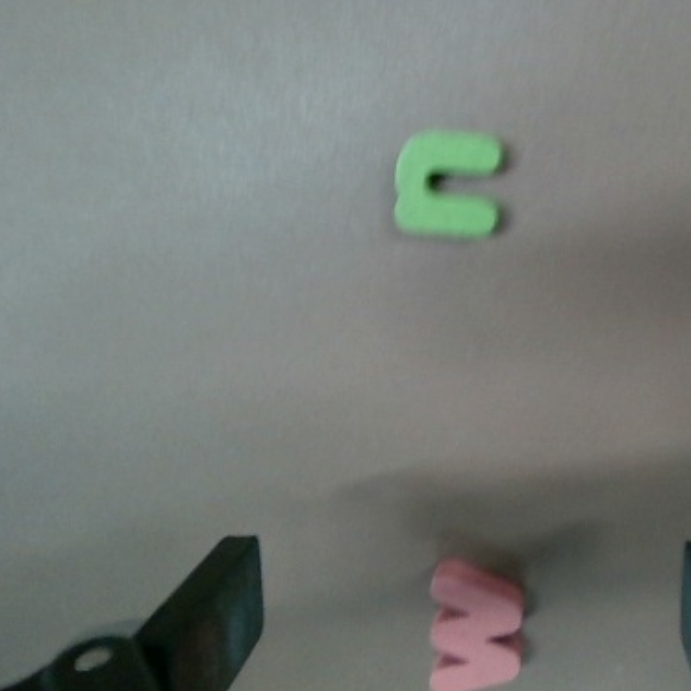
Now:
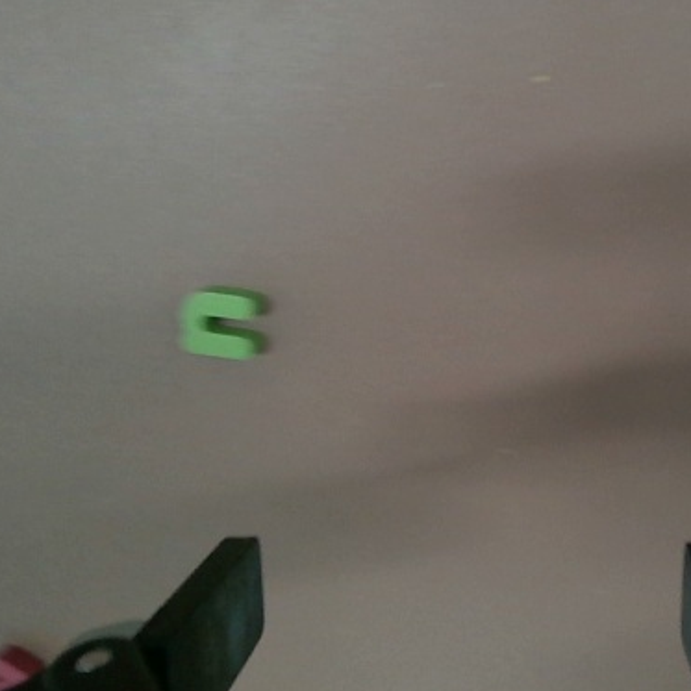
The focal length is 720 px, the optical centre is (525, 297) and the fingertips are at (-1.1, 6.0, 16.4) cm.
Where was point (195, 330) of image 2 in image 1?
[418, 194]
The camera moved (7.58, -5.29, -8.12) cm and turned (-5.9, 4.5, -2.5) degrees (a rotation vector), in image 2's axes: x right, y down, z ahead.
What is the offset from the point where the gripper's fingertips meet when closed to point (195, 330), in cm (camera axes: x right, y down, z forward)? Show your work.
In image 1: (418, 194)
Lens distortion: small
With the camera's turn undone = (418, 194) rotated by (5.9, -4.5, 2.5) degrees = (363, 109)
Parallax in y = 109 - 330 = -221 px
Pixels from centre = 109 - 297 = -188 px
Depth = (focal length * move down - pixels from centre * move ahead) / parallax = (720 * (-5.29) - (-188) * (-8.12)) / (-221) = (-3808.8 - 1526.56) / (-221) = -5335.36 / (-221) = 24.1 cm
Right of the camera = (x - centre x) * depth / focal length = (195 - 525) * 24.1 / 720 = -11.0 cm
Down from the camera = (y - centre y) * depth / focal length = (330 - 297) * 24.1 / 720 = 1.1 cm
Offset = (right, down, depth) - fingertips = (-11.0, 1.1, 24.1) - (-1.1, 6.0, 16.4) = (-9.9, -4.9, 7.7) cm
Would the fingertips close on that exact spot? no
